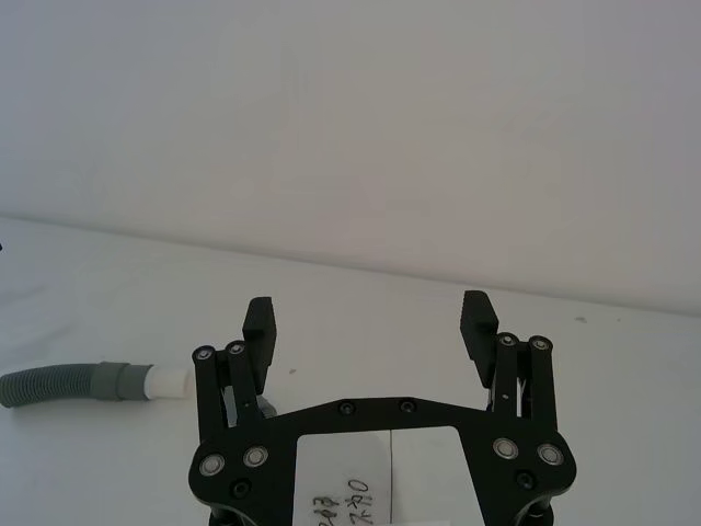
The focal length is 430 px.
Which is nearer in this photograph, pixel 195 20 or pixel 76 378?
pixel 76 378

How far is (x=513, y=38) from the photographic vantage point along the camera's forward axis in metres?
0.35

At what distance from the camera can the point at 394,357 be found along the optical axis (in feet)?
1.14

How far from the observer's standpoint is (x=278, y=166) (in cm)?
44.5

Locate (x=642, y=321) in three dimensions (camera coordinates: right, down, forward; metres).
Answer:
(0.274, 0.056, 0.404)

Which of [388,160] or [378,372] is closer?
[378,372]

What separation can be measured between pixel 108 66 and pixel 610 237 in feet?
1.70

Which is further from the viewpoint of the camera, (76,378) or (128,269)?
(128,269)

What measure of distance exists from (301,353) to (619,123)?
32.6cm

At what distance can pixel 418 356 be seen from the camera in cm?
35.0

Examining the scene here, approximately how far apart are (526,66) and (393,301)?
0.23 m

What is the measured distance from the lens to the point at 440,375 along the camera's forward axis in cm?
33.4

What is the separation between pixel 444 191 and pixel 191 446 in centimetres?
30.5

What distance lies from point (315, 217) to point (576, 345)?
0.28 m

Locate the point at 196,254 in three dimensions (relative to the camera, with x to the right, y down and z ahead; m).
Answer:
(-0.167, -0.009, 0.460)

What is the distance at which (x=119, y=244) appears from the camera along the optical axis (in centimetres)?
46.9

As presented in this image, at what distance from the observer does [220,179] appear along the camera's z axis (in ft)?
1.53

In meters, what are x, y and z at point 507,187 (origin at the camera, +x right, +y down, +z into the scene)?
(0.146, -0.071, 0.404)

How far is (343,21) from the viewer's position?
14.33 inches

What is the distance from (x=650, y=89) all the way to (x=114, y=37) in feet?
1.58

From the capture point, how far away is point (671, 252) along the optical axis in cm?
40.6
